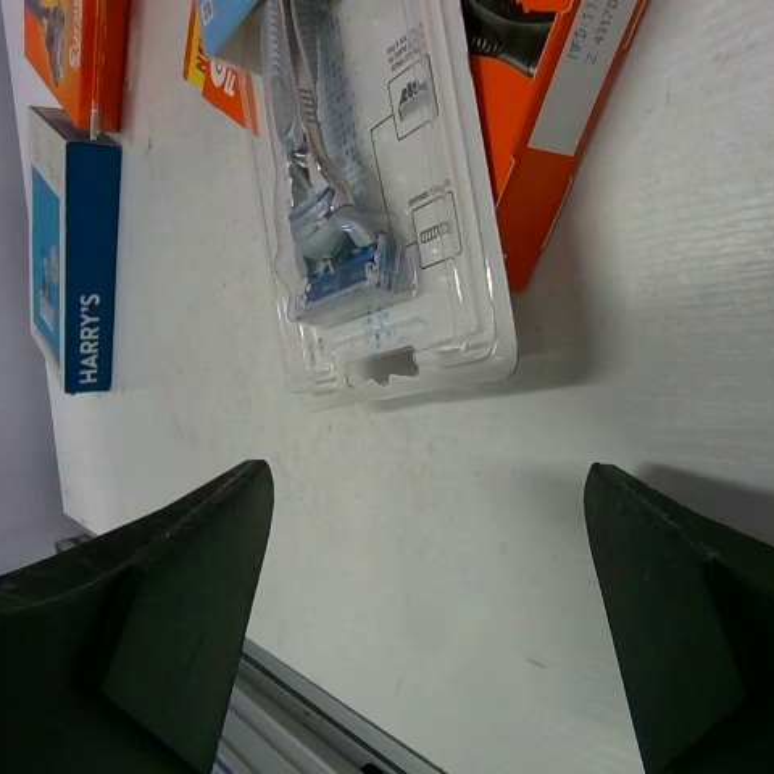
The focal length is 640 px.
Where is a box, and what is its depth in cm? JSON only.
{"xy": [74, 170], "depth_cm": 41.1}
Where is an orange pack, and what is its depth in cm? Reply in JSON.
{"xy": [549, 57], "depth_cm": 13.1}
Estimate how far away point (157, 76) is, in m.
0.36
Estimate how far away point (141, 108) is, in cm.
38.8
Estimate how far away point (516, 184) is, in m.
0.14
